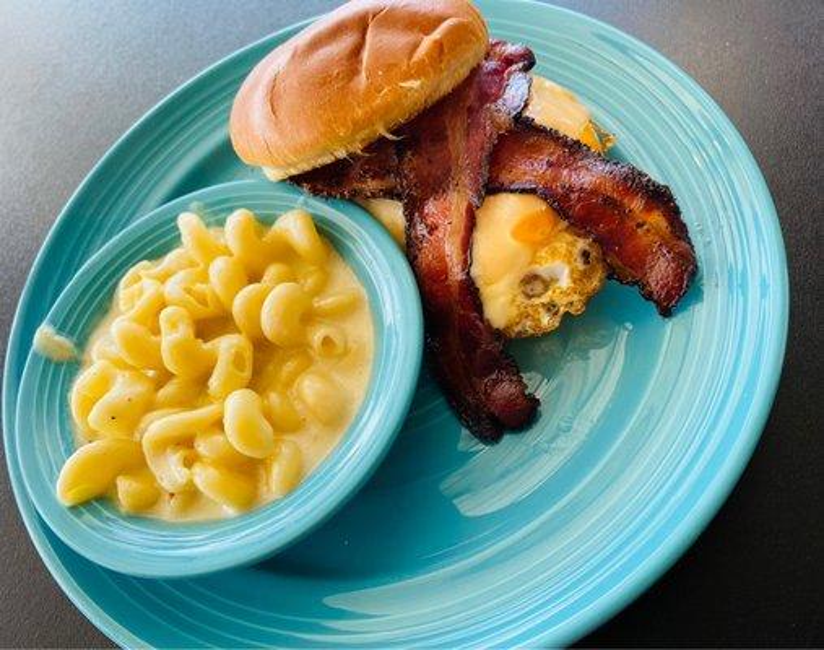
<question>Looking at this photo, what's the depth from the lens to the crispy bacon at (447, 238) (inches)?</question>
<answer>around 17.5 in</answer>
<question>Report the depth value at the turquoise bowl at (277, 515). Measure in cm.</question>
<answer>around 40.9 cm</answer>
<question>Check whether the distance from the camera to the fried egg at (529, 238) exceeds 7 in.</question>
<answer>yes</answer>
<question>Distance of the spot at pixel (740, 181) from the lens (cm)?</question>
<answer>around 44.4 cm</answer>
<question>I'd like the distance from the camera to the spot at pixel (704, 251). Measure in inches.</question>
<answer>around 17.4 in</answer>
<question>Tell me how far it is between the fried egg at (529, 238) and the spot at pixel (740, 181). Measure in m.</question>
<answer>around 0.078 m</answer>
